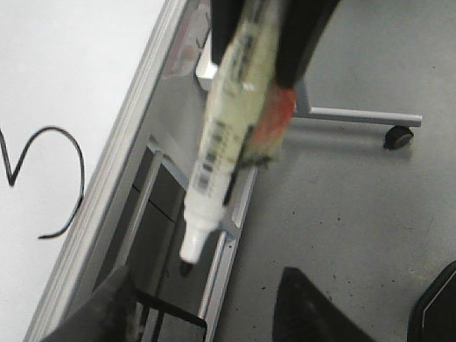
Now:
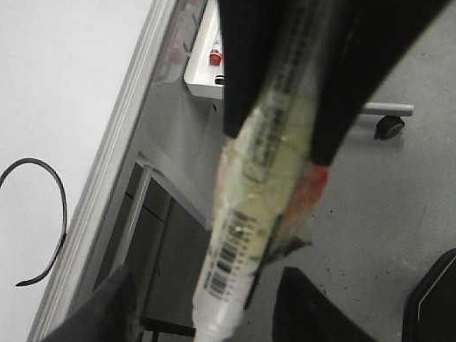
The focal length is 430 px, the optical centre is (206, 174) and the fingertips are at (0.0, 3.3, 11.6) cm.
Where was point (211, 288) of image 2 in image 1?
[198, 186]
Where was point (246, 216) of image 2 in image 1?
[224, 124]
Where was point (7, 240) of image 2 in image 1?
[31, 198]
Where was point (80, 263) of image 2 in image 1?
[94, 224]
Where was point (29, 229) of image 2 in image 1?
[51, 189]
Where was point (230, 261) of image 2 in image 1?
[212, 161]
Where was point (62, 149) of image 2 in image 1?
[82, 120]
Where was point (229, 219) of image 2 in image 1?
[212, 128]
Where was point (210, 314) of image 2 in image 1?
[196, 208]
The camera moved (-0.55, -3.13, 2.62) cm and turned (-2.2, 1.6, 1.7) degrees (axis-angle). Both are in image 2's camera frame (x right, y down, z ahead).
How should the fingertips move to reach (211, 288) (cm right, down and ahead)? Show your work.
Match in image 1: (198, 186)
Lens distortion: small
Without the rotation = (198, 186) rotated by (2.2, -1.6, -1.7) degrees = (186, 170)
Disparity in y = 170 − 288 = -118 px
Pixels from centre = 170 − 174 = -4 px
Depth = (focal length × move down − pixels from centre × move ahead) / disparity = (430 × (-3.13) − (-4) × 2.62) / (-118) = (-1345.9 − (-10.48)) / (-118) = -1335.42 / (-118) = 11.3 cm
Right of the camera = (x − centre x) × depth / focal length = (211 − 206) × 11.3 / 430 = 0.1 cm
Down from the camera = (y − centre y) × depth / focal length = (288 − 174) × 11.3 / 430 = 3.0 cm
From the fingertips = (right, down, depth) − fingertips = (0.1, 3.0, 11.3) − (0.0, 3.3, 11.6) = (0.1, -0.3, -0.3) cm
Would the fingertips close on that exact spot? yes
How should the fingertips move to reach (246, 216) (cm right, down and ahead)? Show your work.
Match in image 1: (224, 124)
Lens distortion: small
Without the rotation = (224, 124) rotated by (2.2, -1.6, -1.7) degrees = (210, 107)
Disparity in y = 107 − 216 = -109 px
Pixels from centre = 107 − 174 = -67 px
Depth = (focal length × move down − pixels from centre × move ahead) / disparity = (430 × (-3.13) − (-67) × 2.62) / (-109) = (-1345.9 − (-175.54)) / (-109) = -1170.36 / (-109) = 10.7 cm
Right of the camera = (x − centre x) × depth / focal length = (246 − 206) × 10.7 / 430 = 1.0 cm
Down from the camera = (y − centre y) × depth / focal length = (216 − 174) × 10.7 / 430 = 1.0 cm
From the fingertips = (right, down, depth) − fingertips = (1.0, 1.0, 10.7) − (0.0, 3.3, 11.6) = (1.0, -2.3, -0.9) cm
Would the fingertips close on that exact spot? no
